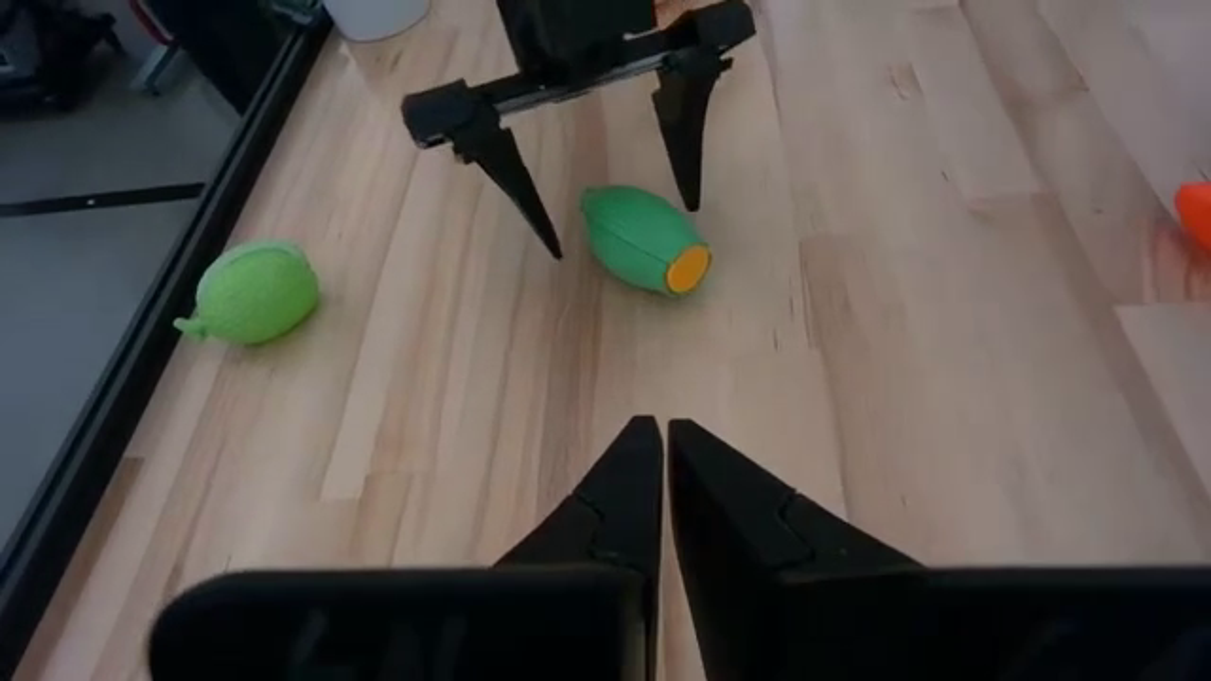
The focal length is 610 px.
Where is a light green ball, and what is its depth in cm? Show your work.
Pixel: (252, 297)
Endpoints: (213, 337), (299, 250)
Apparent size = √((299 − 213)² + (337 − 250)²) = 122 px
True size ≈ 7.0 cm
Distance = focal length × true size / apparent size = 610 × 7.0 / 122 = 35.0 cm
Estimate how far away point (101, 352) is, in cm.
162.2
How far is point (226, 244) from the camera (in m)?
0.430
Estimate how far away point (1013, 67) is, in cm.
39.3
